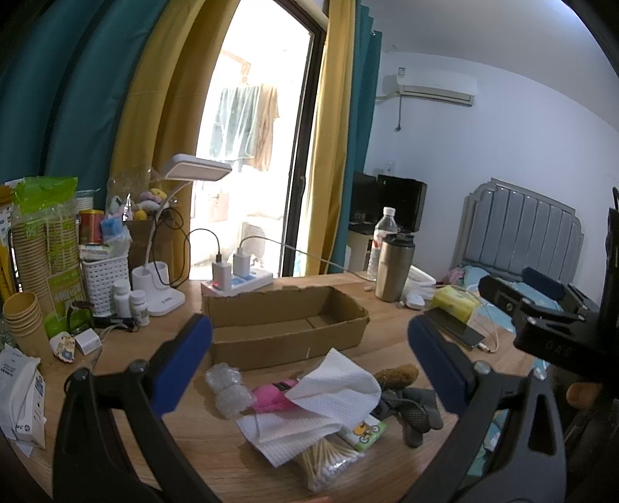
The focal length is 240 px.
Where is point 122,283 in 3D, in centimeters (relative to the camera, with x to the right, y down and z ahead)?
(-33.1, 6.0, 32.6)

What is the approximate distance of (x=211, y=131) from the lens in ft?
5.240

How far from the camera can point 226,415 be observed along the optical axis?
0.215m

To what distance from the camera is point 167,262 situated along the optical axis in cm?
47.5

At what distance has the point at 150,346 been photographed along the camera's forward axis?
29.8 centimetres

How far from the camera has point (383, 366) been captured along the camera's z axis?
13.55 inches

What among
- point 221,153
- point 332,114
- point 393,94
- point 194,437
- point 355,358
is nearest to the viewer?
point 194,437

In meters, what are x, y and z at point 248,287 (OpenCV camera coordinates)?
(-0.141, 0.088, 0.545)

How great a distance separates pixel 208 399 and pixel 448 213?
7.568 ft

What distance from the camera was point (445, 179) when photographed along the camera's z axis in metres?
1.904

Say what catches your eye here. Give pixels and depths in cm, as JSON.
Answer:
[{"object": "smooth wooden table", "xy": [391, 321], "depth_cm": 48.4}, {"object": "fuzzy brown sponge", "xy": [397, 375], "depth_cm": 26.8}, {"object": "dotted sole", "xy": [412, 416], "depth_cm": 22.5}, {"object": "pink cloth", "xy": [271, 399], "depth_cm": 23.3}, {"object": "dimpled white paper towel", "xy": [333, 391], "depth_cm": 24.5}]

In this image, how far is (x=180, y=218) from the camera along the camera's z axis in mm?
571

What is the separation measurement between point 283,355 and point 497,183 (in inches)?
91.83

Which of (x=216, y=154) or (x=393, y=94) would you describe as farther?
(x=393, y=94)

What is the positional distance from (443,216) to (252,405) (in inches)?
89.16

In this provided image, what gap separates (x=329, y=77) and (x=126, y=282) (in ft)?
4.066

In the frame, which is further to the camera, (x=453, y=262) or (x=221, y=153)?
(x=453, y=262)

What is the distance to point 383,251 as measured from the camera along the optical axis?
556mm
